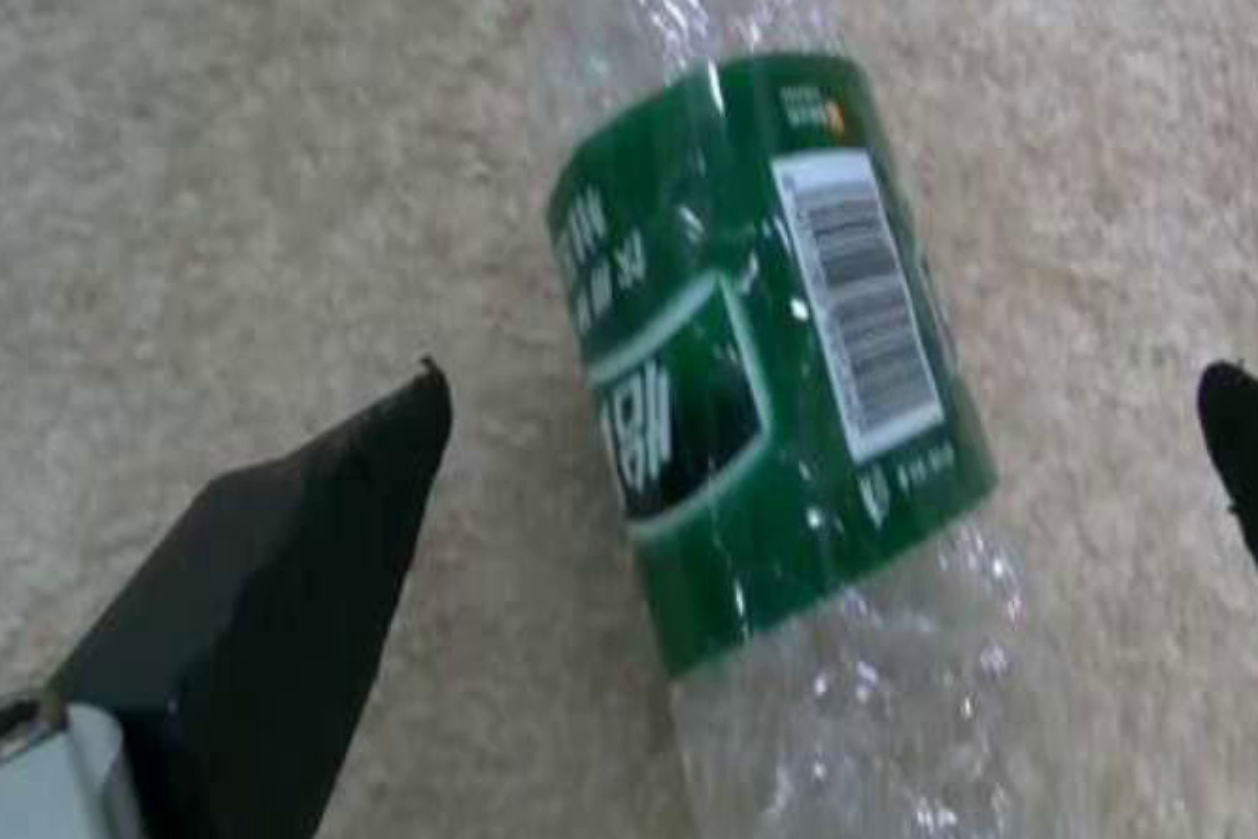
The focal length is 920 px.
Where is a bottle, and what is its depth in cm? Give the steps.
Location: (794, 448)
Edge pixels: (621, 501), (976, 416)
Span in the image = √((976 - 621)² + (501 - 416)²) = 365 px
True span ≈ 5.3 cm
Distance = focal length × true span / span in the image = 920 × 5.3 / 365 = 13.4 cm
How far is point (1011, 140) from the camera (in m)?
0.247
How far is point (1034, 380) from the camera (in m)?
0.225
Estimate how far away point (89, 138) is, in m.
0.166
